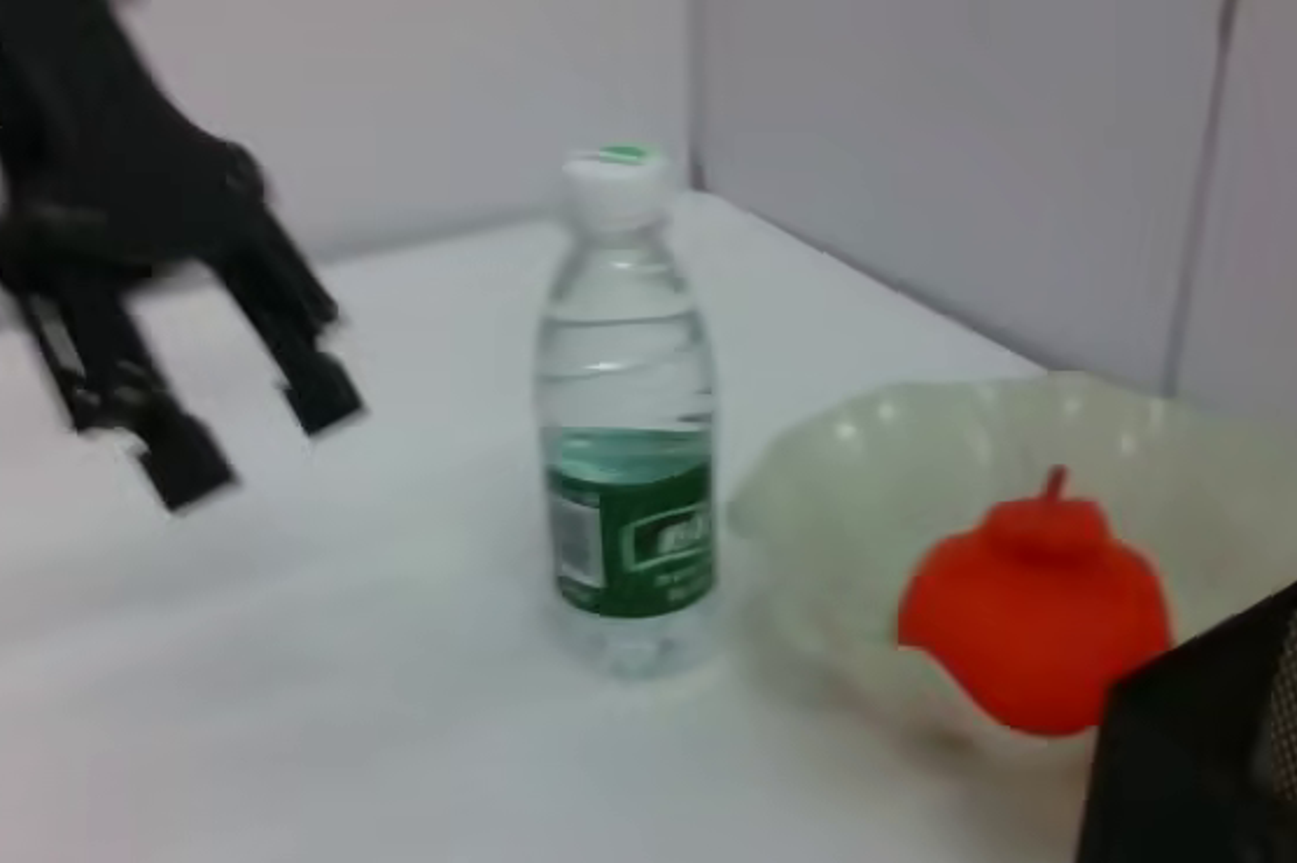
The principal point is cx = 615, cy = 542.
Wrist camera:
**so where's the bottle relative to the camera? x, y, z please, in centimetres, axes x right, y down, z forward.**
(0.3, -6.1, 44.0)

